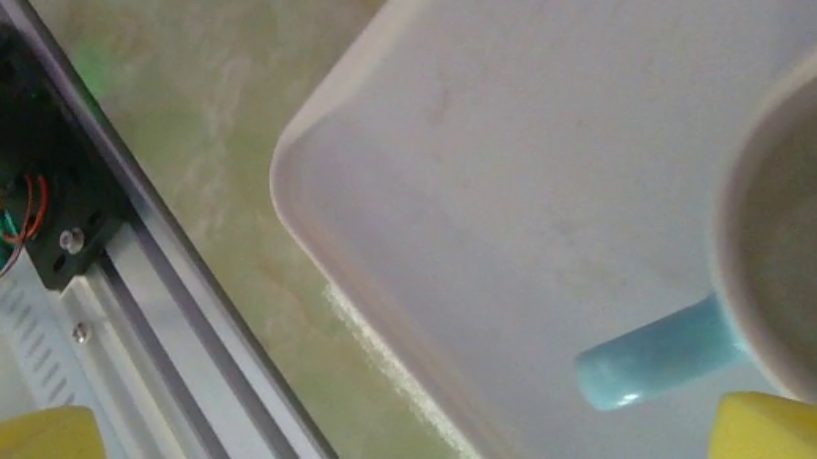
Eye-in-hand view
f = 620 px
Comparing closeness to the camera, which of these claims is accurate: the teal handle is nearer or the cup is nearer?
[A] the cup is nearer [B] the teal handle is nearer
B
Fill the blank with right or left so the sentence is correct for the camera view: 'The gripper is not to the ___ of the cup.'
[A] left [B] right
B
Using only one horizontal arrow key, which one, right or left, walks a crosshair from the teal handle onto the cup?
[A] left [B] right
B
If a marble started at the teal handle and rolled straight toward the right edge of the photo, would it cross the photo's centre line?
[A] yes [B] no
B
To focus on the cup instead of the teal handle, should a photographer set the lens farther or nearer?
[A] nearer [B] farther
B
